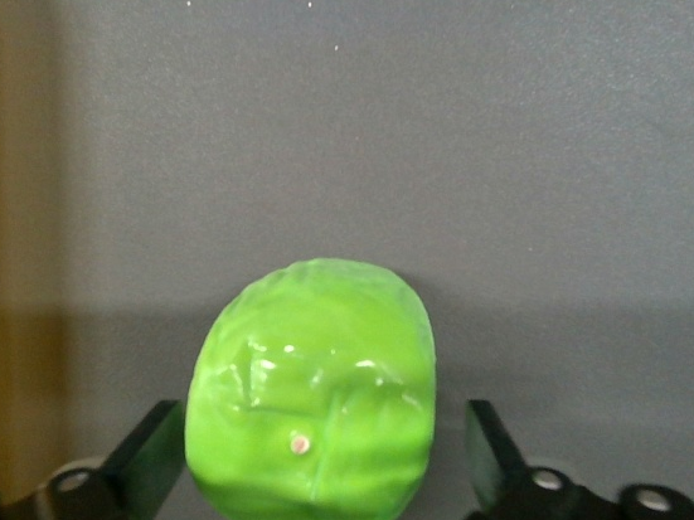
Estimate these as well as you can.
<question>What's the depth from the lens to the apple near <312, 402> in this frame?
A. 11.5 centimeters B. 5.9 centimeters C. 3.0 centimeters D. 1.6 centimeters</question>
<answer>A</answer>
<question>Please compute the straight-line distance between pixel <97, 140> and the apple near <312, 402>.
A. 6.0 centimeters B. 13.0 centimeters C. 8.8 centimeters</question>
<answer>B</answer>
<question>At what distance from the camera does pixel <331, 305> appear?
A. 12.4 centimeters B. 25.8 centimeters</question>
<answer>A</answer>
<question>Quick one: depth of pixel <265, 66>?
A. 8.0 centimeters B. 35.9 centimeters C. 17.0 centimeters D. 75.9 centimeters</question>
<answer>C</answer>
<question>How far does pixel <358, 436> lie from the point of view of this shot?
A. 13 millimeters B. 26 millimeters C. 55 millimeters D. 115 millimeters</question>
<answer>D</answer>
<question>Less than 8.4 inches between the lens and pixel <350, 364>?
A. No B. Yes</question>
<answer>B</answer>
